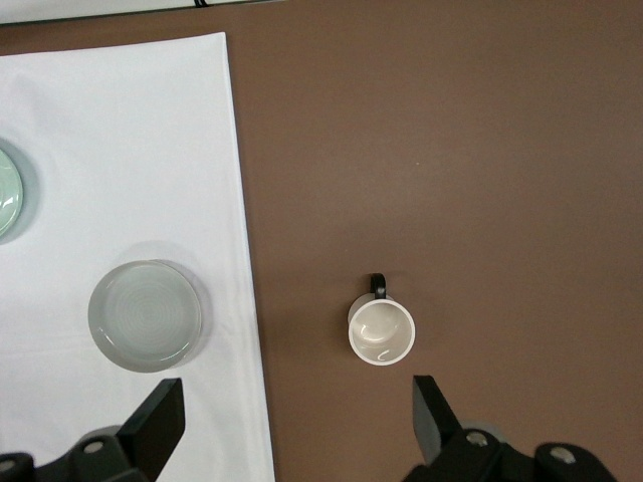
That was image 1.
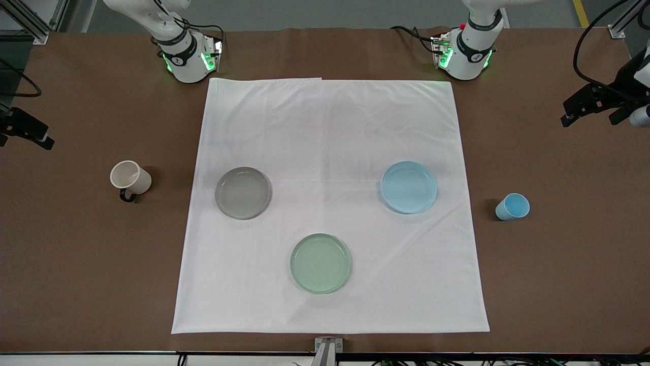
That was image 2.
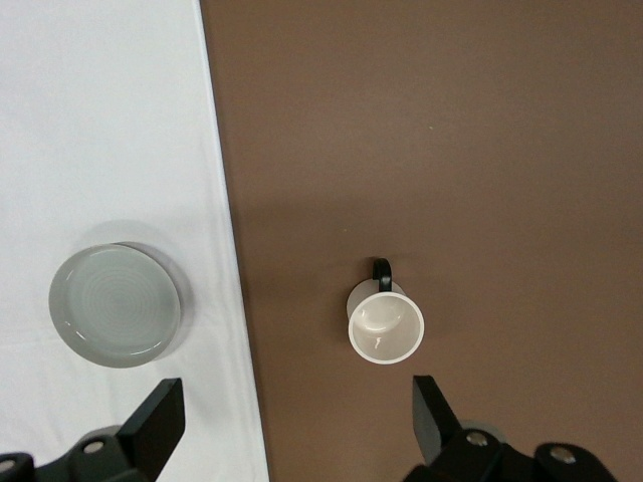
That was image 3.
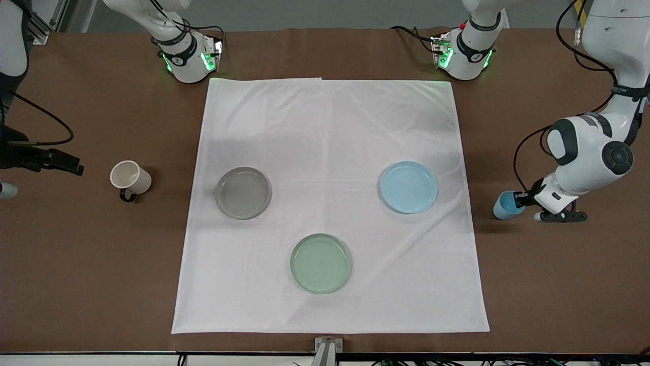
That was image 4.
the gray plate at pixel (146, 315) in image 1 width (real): 184 mm
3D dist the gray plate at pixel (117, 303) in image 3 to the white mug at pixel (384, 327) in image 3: 385 mm
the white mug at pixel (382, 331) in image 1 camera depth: 625 mm
